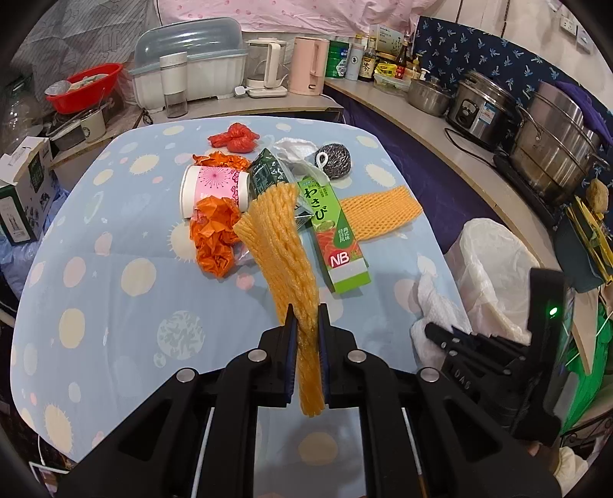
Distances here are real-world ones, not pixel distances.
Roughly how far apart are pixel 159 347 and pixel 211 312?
67 mm

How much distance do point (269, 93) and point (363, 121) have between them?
0.358 metres

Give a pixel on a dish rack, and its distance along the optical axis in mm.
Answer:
[192,72], 508 mm

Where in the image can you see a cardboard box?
[23, 199]

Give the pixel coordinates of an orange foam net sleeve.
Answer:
[281, 245]

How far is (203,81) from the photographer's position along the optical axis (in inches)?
21.88

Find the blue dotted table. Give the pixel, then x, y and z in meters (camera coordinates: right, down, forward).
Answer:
(115, 307), at (-0.212, 0.064, 0.191)

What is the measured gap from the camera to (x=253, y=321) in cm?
21.8

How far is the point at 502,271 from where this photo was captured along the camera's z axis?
386 mm

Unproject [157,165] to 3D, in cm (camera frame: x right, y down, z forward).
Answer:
(-26.8, -14.9, 34.1)

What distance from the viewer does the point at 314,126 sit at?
486 mm

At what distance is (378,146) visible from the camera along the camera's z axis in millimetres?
495

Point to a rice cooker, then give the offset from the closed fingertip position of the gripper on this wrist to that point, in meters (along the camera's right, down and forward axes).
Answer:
(482, 111), offset (0.600, -0.504, 0.405)

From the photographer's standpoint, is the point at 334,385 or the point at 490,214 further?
the point at 490,214

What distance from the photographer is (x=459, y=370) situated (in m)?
0.126

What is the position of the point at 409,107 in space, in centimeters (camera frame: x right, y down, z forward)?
(38.3, -53.3, 71.4)

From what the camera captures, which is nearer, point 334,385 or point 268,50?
point 334,385

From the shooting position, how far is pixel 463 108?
58.7 cm

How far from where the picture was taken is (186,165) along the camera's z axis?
346 millimetres

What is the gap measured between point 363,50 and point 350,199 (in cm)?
93.8

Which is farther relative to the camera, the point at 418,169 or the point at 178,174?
the point at 418,169

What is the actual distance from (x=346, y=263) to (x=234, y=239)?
11.5 cm
